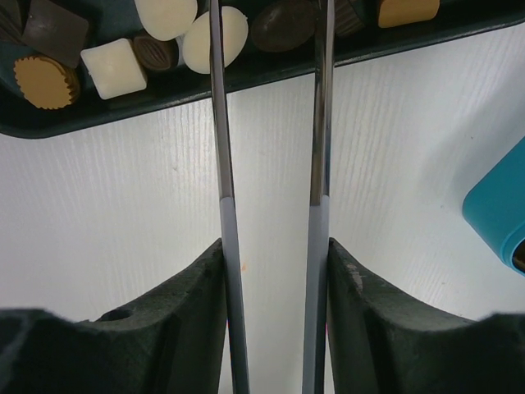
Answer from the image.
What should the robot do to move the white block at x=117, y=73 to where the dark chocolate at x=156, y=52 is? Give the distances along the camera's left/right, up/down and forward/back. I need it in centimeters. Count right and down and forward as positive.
+2.2, -1.0, -0.2

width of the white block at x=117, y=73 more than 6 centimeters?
No

